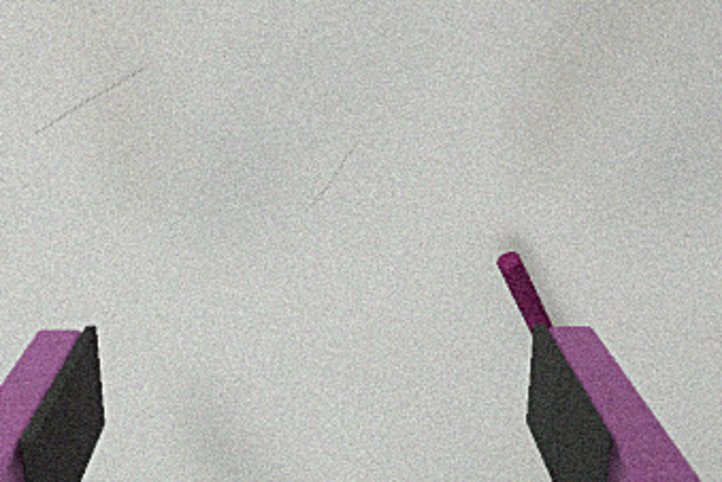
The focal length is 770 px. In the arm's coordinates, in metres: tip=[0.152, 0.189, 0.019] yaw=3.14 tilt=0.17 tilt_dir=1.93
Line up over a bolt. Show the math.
Bolt: at (522, 291)
Going straight down, the gripper lands at: (303, 248)
Error right in the image: about 0.044 m
Error up in the image: about -0.008 m
Image right, in the arm's axes = (cos(yaw), sin(yaw)) = (cos(3.14), sin(3.14)) = (-1.000, 0.002)
Image up, in the arm's axes = (-sin(yaw), cos(yaw)) = (-0.002, -1.000)
Move = error right * image right + error up * image up = 0.044 * (-1.000, 0.002) + (-0.008) * (-0.002, -1.000) = (-0.044, 0.008) m
New position = tip + move = (0.152, 0.189) + (-0.044, 0.008) = (0.108, 0.197) m
Distance to move = sqrt((-0.044)^2 + 0.008^2) = 0.045 m
Lined up before moving (within 0.02 m)? 0.045 >= 0.02, so no
